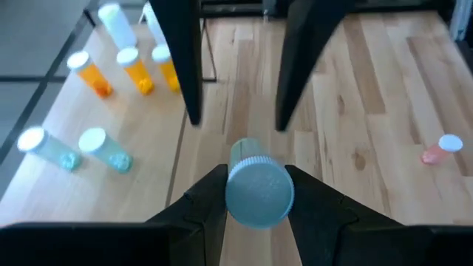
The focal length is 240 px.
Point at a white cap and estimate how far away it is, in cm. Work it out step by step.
Pixel: (260, 185)
Opposite edges: (259, 156), (259, 227)
Apparent size = 227 - 156 = 71 px
Real size ≈ 2.7 cm
Depth = focal length · real size / apparent size = 240 · 2.7 / 71 = 9.1 cm
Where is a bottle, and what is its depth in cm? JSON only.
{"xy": [81, 65], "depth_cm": 28.7}
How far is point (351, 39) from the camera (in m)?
0.555
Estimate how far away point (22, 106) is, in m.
1.671
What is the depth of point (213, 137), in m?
0.457
